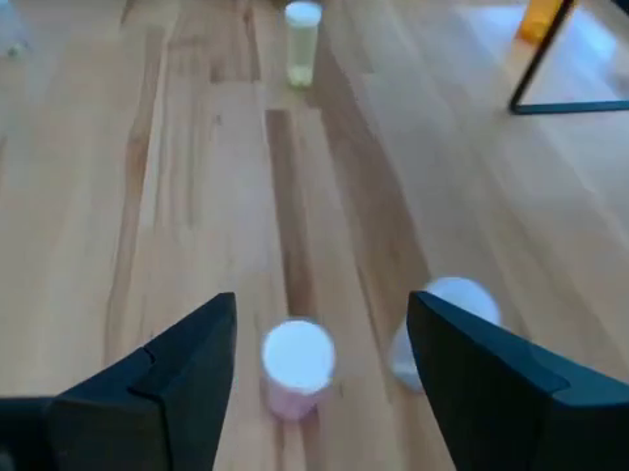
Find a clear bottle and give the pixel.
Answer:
(472,298)

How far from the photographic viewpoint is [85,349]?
0.684 ft

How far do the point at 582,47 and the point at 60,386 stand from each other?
20.34 inches

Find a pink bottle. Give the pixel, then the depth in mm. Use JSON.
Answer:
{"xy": [298, 364], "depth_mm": 154}

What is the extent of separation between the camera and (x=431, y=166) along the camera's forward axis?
1.023ft

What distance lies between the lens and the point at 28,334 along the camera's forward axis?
210 millimetres

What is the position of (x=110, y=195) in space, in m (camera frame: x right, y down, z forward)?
(-0.133, -0.026, 0.270)

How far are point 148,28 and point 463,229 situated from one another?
1.108 feet

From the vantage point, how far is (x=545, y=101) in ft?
1.218

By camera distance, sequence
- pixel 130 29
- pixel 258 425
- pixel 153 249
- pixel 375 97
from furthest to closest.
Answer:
pixel 130 29, pixel 375 97, pixel 153 249, pixel 258 425

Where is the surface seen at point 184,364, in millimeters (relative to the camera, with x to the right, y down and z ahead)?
(-21, 21, 67)

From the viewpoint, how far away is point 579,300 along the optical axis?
0.834 feet

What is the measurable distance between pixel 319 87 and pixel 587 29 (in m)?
0.303

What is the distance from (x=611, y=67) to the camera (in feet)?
1.347

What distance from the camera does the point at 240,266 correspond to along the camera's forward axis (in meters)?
0.247

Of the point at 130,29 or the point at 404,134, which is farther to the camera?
the point at 130,29

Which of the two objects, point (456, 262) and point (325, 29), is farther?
point (325, 29)

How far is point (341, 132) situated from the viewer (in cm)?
32.6

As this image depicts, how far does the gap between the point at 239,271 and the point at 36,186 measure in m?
0.152
